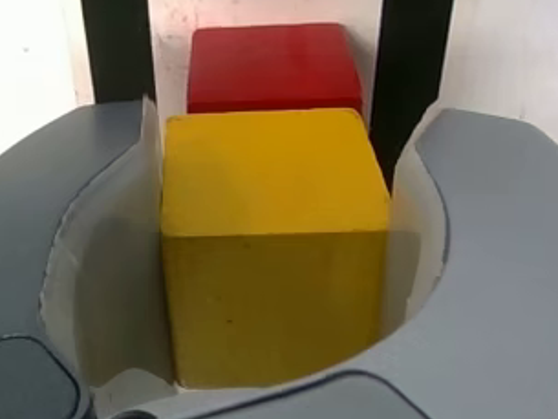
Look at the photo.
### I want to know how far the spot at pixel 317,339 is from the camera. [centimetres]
12.8 centimetres

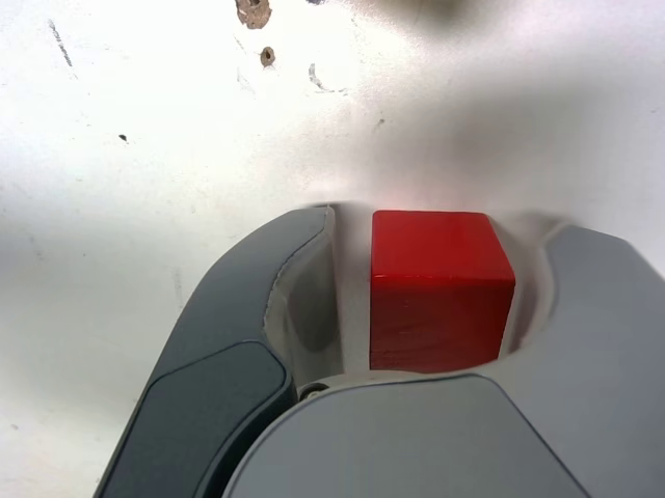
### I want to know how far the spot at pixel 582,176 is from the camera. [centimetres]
13.3 centimetres

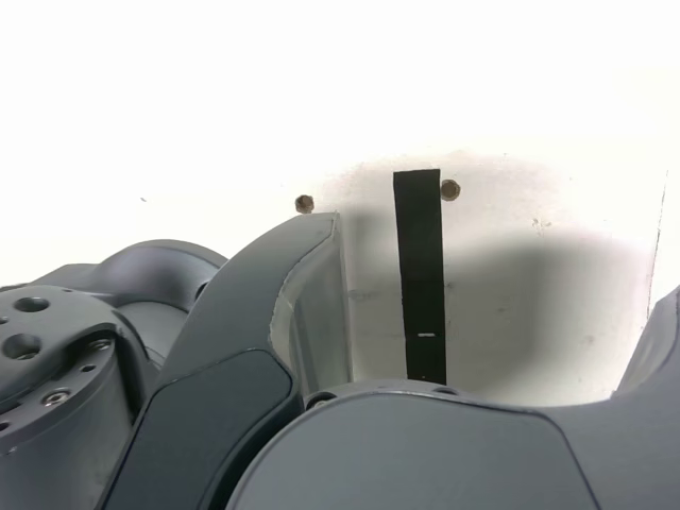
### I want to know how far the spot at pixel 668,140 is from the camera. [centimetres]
16.4 centimetres

